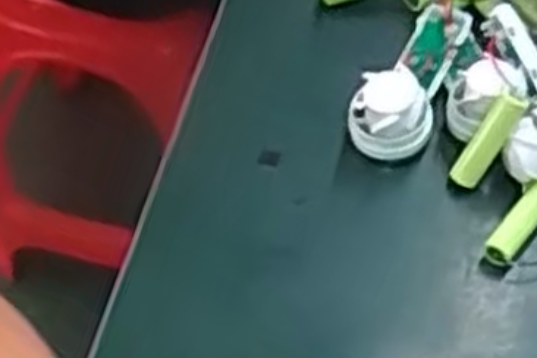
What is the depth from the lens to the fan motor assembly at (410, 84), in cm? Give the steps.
Opposite edges: (436, 3), (374, 161)
True size across the line of sight ≈ 8.7 cm
Size in pixels = sqrt((436 - 374)^2 + (161 - 3)^2) = 170 px
Focal length ≈ 1090 px
Distance from the camera = focal length * true size / size in pixels = 1090 * 8.7 / 170 = 55.8 cm
